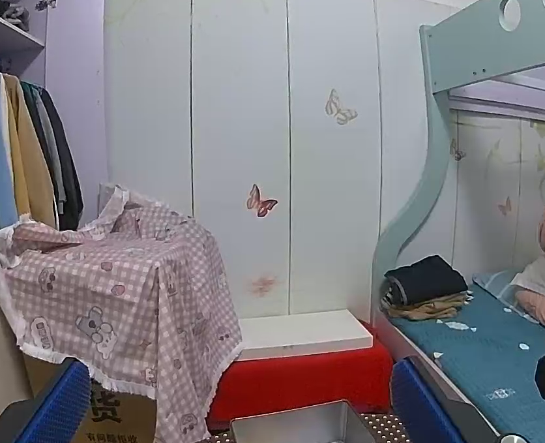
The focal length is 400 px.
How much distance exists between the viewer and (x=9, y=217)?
0.971 metres

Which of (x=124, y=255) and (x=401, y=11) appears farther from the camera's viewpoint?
(x=401, y=11)

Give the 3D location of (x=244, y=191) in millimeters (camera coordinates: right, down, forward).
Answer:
(-115, -122, 1643)

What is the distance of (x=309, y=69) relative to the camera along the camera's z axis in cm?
161.1

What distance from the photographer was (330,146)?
1666 millimetres

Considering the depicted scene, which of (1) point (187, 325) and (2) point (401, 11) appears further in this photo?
(2) point (401, 11)

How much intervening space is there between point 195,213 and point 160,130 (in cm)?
36.9

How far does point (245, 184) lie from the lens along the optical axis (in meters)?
1.640

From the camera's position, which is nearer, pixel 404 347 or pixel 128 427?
pixel 128 427

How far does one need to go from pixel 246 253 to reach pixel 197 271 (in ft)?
1.370

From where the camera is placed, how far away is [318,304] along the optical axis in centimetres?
175.0

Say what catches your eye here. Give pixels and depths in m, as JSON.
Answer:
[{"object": "pink checked cloth", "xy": [118, 297], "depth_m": 0.857}, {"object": "cardboard box", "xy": [112, 441], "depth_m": 0.950}]

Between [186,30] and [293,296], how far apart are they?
1223 millimetres

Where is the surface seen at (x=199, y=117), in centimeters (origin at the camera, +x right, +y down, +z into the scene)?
(-29.1, -42.1, 157.8)

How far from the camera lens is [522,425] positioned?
779mm

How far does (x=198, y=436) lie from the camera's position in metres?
0.879

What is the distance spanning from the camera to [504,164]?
1.768m

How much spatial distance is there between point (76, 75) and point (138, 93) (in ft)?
0.892
